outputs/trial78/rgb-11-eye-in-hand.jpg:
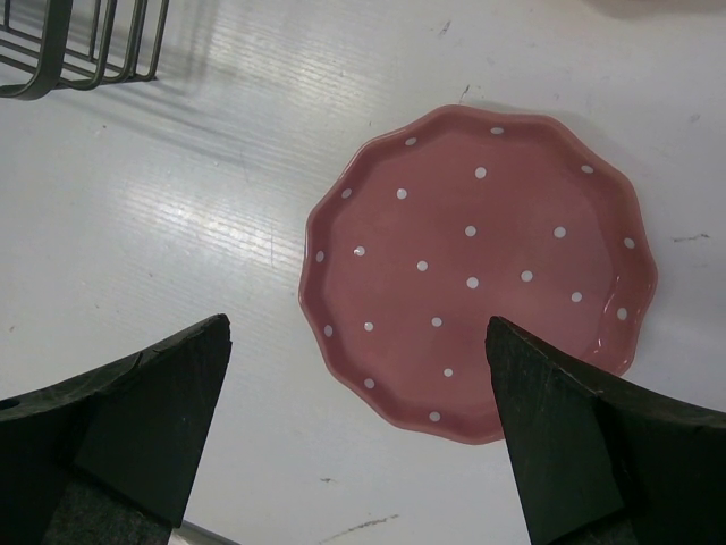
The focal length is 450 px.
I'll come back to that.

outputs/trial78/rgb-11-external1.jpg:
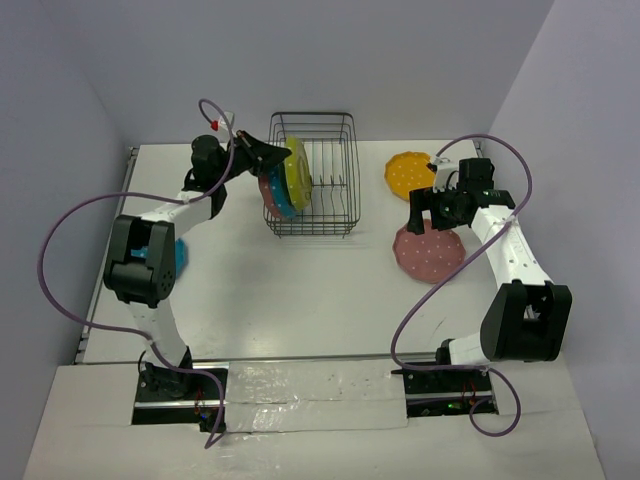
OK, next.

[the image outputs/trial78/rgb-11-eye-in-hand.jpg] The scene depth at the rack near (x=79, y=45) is 28.0 centimeters.
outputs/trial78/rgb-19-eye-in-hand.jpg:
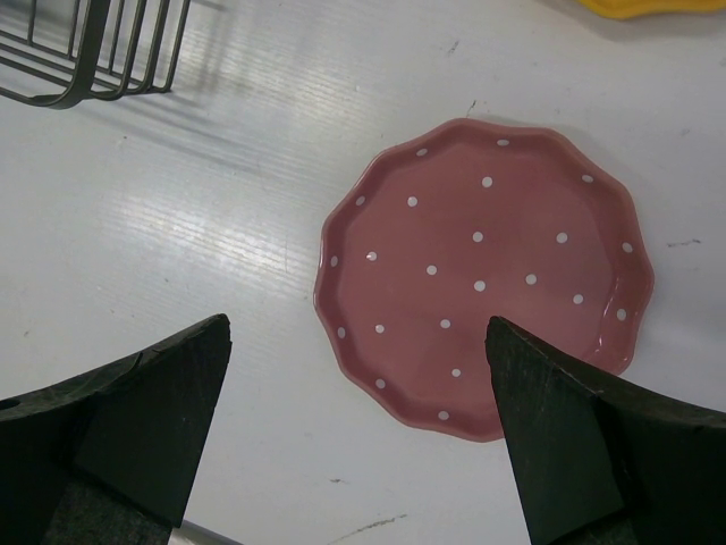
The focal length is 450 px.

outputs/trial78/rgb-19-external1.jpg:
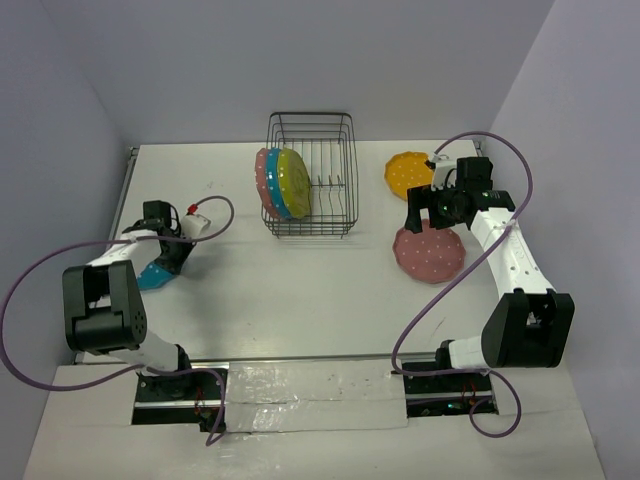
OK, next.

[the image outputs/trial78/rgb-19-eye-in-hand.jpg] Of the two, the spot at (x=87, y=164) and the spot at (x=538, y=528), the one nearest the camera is the spot at (x=538, y=528).
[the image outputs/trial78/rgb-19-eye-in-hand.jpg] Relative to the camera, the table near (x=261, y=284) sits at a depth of 31.2 centimeters.
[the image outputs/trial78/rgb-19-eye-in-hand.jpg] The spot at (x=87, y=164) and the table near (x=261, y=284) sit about 15.1 centimeters from each other.
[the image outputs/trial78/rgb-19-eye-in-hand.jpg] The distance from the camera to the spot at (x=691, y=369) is 27.8 centimeters.
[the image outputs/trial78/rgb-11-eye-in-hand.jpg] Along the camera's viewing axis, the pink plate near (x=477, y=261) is 26.3 centimeters out.
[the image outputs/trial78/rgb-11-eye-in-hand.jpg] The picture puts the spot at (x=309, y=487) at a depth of 33.2 centimeters.
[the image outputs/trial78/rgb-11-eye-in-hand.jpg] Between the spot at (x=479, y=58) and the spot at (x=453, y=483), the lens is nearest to the spot at (x=479, y=58).
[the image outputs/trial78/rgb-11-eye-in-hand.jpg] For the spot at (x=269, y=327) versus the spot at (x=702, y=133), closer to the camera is the spot at (x=702, y=133).
